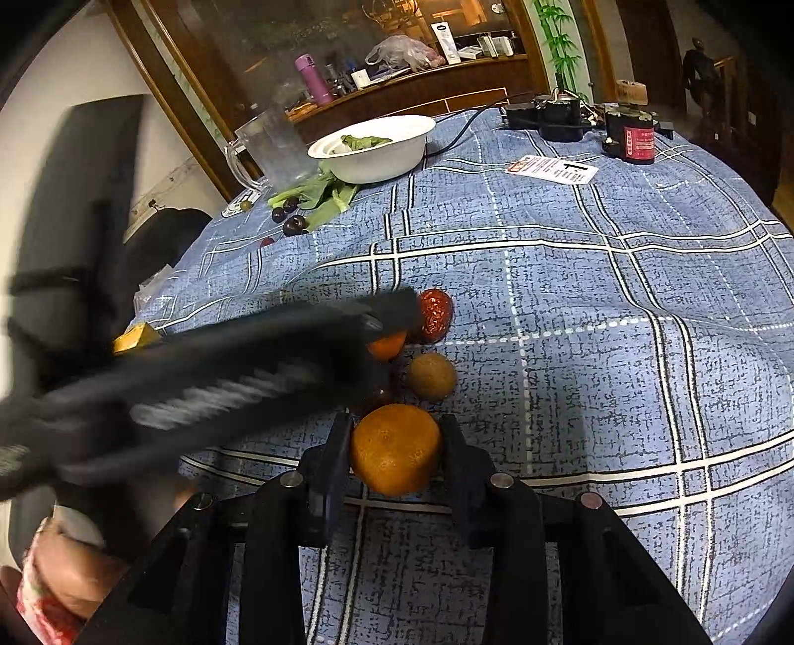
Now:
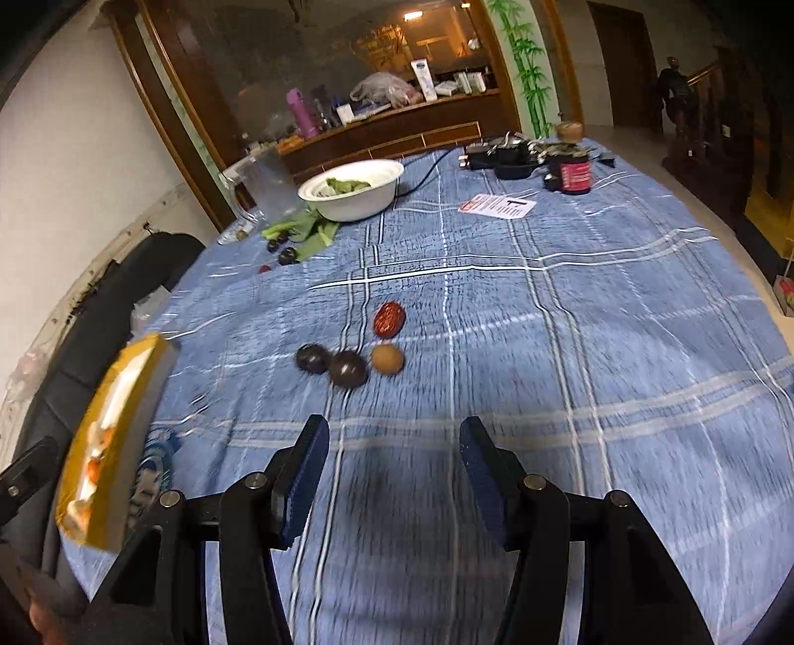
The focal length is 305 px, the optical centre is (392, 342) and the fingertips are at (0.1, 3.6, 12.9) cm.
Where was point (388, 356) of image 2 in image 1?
[432, 372]
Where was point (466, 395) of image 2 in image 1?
[549, 437]
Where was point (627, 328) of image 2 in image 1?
[739, 346]
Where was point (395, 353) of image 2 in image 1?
[442, 365]
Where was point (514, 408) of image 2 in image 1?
[614, 455]
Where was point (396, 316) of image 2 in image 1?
[441, 308]
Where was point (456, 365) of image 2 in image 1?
[533, 389]
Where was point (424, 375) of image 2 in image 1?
[485, 403]
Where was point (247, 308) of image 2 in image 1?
[244, 291]
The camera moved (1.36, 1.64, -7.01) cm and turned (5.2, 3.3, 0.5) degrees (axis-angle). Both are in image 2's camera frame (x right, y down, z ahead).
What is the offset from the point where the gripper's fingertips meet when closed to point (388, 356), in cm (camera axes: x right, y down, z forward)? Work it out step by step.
Same point in image 1: (432, 372)
Lens distortion: small
With the camera's turn undone = (432, 372) rotated by (-5.2, -3.3, -0.5) degrees = (415, 400)
Shift in y = 400 − 356 = 44 px
Pixels from centre = 400 − 342 = 58 px
Depth = (focal length × move down − pixels from centre × move ahead) / shift = (305 × 1.64 − 58 × (-7.01)) / 44 = (500.2 − (-406.58)) / 44 = 906.78 / 44 = 20.6 cm
Right of the camera = (x − centre x) × depth / focal length = (388 − 392) × 20.6 / 305 = -0.3 cm
Down from the camera = (y − centre y) × depth / focal length = (356 − 342) × 20.6 / 305 = 0.9 cm
Offset = (right, down, depth) − fingertips = (-0.3, 0.9, 20.6) − (0.1, 3.6, 12.9) = (-0.4, -2.7, 7.7) cm
Between the fingers? no
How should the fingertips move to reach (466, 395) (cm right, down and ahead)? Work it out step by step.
Same point in image 1: (549, 437)
Lens distortion: too large to triangulate
Depth by eye ≈ 17.7 cm
Right of the camera ≈ 4.5 cm
Down from the camera ≈ 3.2 cm
Offset = (right, down, depth) − fingertips = (4.5, 3.2, 17.7) − (0.1, 3.6, 12.9) = (4.4, -0.4, 4.8) cm
Between the fingers? no
